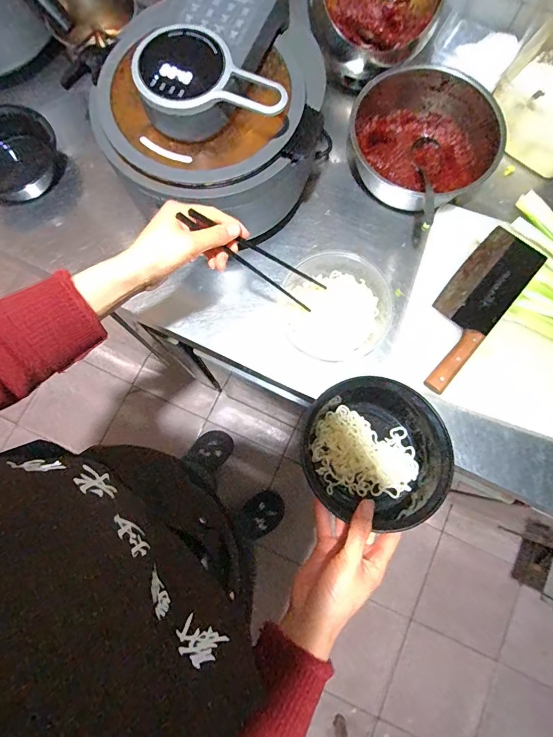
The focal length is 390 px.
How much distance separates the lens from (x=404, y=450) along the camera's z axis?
482 millimetres

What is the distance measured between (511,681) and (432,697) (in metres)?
0.27

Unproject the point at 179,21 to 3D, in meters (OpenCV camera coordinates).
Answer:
(-0.120, -0.430, 0.485)

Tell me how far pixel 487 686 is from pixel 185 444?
52.28 inches

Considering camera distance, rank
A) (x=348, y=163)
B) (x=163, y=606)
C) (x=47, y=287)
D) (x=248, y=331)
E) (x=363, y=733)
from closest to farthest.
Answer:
(x=163, y=606) < (x=47, y=287) < (x=248, y=331) < (x=348, y=163) < (x=363, y=733)

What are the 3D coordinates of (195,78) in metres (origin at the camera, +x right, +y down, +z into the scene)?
(-0.095, -0.340, 0.459)

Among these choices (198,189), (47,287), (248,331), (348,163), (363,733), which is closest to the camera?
(47,287)

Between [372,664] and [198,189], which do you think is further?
[372,664]

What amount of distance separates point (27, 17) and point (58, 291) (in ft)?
1.93

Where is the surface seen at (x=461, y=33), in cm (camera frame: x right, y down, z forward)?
(36.7, -66.4, 77.5)

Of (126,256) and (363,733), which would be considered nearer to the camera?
(126,256)

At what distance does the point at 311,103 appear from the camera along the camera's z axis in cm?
53.3

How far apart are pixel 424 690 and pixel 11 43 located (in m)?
2.01

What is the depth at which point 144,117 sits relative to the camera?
20.52 inches

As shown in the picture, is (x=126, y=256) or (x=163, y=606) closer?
(x=163, y=606)

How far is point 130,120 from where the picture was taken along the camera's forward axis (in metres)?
0.52

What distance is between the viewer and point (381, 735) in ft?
4.19

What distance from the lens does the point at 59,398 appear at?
1.41m

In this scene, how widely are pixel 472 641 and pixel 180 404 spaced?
4.328 feet

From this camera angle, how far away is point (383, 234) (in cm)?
69.0

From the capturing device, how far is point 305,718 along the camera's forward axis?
0.34 meters

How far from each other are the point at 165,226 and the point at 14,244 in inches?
17.32

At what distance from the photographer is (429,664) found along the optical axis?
134.2 centimetres
